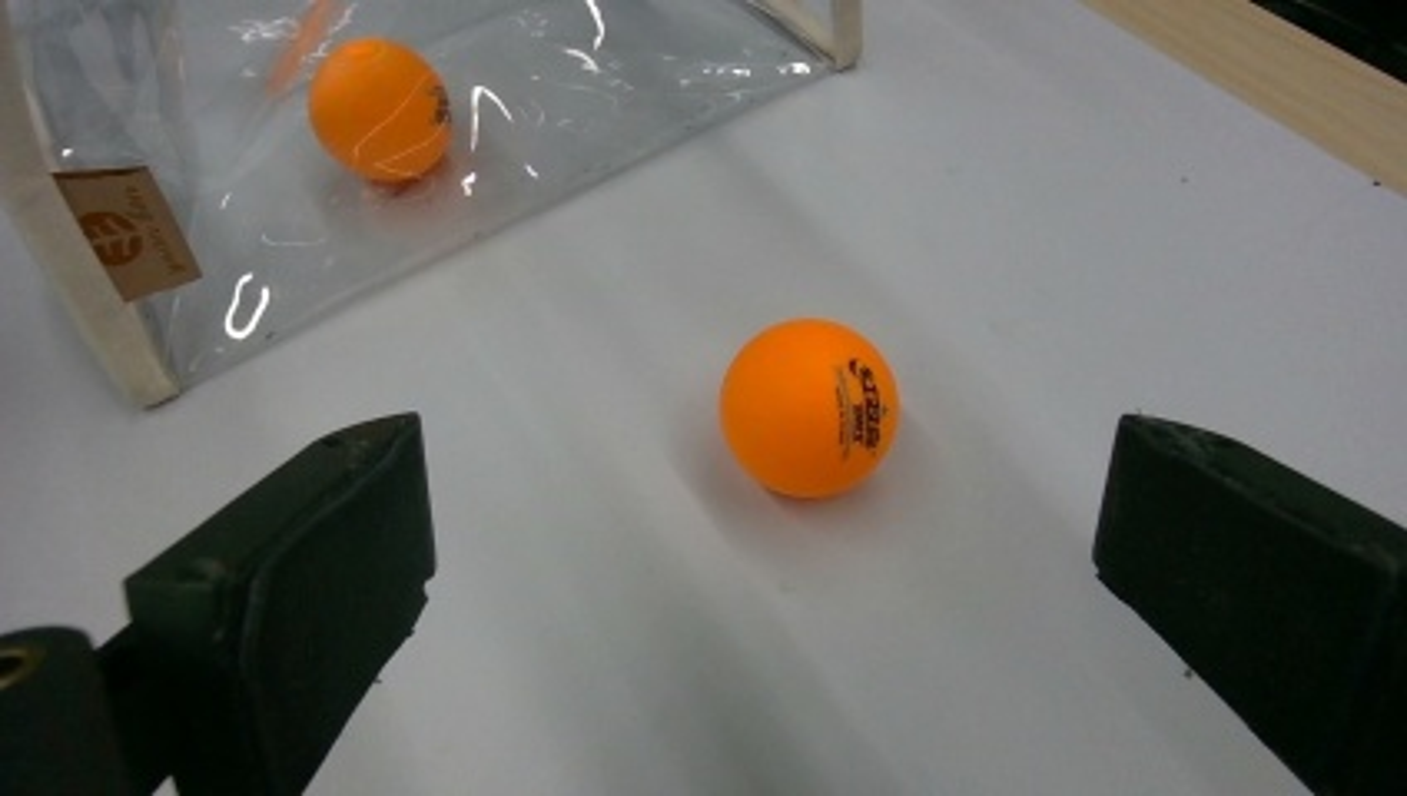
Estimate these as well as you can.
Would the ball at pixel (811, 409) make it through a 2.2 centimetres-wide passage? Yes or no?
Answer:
no
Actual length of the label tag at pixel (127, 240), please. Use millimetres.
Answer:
30 millimetres
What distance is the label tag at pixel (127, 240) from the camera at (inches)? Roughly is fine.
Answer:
7 inches
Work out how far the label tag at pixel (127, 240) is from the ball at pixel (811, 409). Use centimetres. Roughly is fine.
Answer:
16 centimetres
